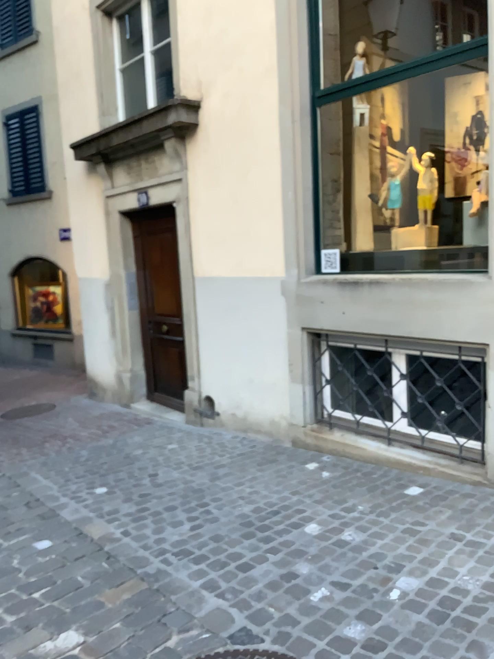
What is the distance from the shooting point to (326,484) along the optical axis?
3664mm

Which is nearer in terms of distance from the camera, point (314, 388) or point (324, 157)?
point (314, 388)

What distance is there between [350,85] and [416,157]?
724mm

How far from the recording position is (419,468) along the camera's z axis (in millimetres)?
3719

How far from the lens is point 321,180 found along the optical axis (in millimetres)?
4777

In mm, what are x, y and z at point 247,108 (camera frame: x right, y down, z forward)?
(9, -1787, 4625)

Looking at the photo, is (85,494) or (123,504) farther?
(85,494)

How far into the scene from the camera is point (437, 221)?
3.94 metres

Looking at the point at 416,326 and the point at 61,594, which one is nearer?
the point at 61,594

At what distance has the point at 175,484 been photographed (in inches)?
155

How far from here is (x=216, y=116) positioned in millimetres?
4961

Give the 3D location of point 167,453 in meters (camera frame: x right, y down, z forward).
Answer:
(-0.67, 1.11, 4.72)

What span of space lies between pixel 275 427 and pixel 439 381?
1.63 metres

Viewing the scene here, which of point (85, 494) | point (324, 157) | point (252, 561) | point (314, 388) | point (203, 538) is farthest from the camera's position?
point (324, 157)

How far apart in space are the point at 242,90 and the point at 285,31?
609mm

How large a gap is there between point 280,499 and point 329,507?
34cm

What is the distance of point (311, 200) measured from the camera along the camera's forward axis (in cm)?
433

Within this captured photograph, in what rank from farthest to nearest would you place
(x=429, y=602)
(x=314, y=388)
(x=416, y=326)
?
(x=314, y=388) > (x=416, y=326) > (x=429, y=602)

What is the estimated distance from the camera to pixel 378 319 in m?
3.85

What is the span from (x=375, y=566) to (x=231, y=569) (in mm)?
694

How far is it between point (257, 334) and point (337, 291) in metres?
1.01

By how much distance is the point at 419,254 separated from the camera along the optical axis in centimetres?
394

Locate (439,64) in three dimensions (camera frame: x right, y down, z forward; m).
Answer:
(1.23, -1.63, 3.51)
